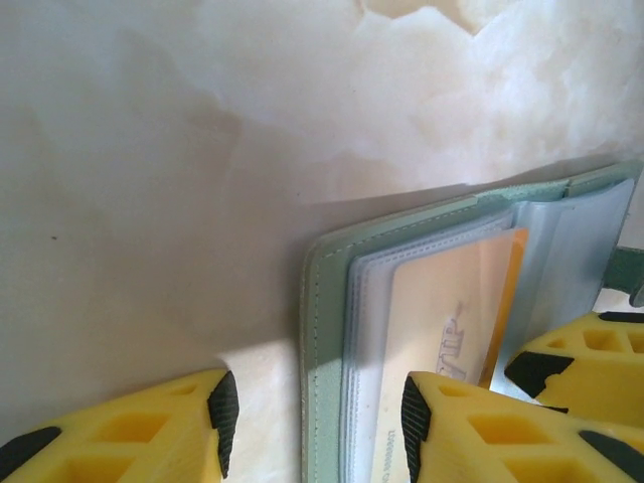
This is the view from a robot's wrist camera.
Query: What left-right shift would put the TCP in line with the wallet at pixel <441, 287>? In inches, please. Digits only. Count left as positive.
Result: -1.4
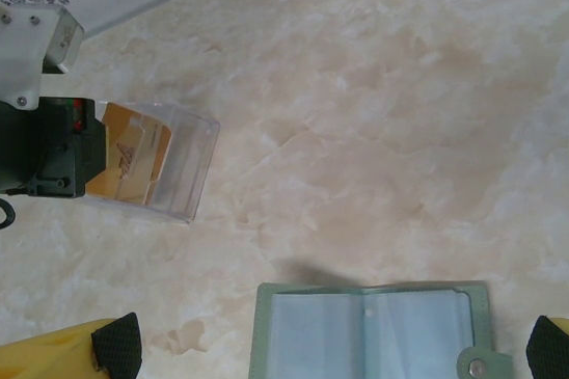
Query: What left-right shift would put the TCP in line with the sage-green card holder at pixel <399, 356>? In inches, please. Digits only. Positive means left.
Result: -1.7
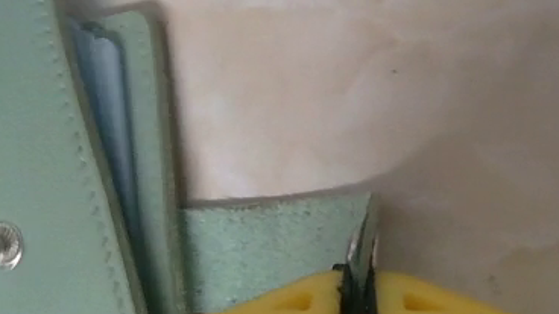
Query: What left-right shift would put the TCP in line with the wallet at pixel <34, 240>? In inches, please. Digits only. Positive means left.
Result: 2.5
